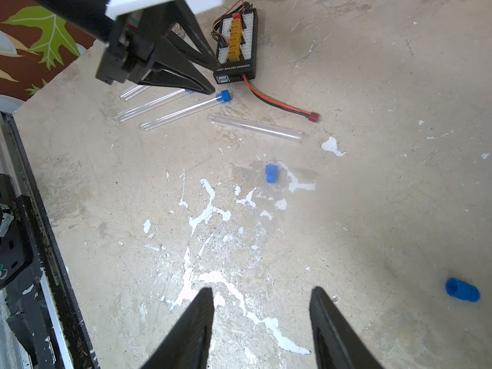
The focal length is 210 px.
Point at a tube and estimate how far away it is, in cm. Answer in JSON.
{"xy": [293, 135], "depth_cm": 29.7}
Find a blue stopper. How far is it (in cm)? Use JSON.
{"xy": [459, 289], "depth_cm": 19.1}
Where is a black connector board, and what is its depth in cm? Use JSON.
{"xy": [232, 71], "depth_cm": 34.0}
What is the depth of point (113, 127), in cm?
38.1
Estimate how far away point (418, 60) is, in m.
0.295
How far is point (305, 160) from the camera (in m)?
0.281
